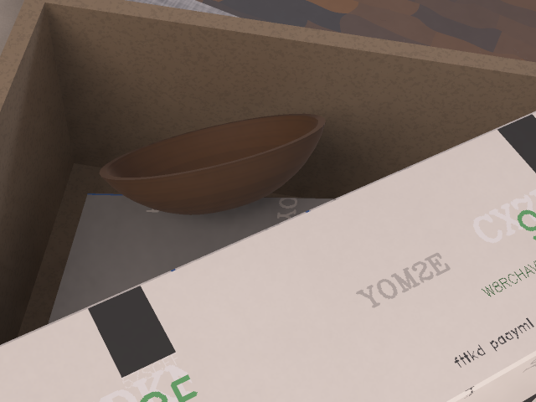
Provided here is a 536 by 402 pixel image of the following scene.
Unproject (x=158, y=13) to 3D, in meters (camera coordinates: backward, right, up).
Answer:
(-0.358, -0.048, 0.082)

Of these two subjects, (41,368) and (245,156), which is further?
(245,156)

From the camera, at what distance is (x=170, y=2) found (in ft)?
1.76

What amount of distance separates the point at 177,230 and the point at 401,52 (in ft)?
0.41

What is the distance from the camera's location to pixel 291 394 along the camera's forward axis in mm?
167

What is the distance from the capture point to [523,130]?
0.21 meters

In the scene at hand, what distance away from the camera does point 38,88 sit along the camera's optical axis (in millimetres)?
364

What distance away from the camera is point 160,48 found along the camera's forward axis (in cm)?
37.0

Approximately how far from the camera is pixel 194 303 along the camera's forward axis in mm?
176

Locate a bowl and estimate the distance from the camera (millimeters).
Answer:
[213, 151], 381 millimeters

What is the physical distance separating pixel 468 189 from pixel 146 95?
230mm

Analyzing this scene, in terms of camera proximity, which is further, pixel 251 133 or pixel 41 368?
pixel 251 133

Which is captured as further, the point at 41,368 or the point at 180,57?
the point at 180,57

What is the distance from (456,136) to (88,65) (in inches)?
7.07

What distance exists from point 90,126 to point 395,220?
26.4 cm

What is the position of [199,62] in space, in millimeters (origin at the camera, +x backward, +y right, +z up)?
(-374, -31, 64)

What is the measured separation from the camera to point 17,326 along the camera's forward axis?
0.39 m

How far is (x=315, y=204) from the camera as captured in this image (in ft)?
1.15
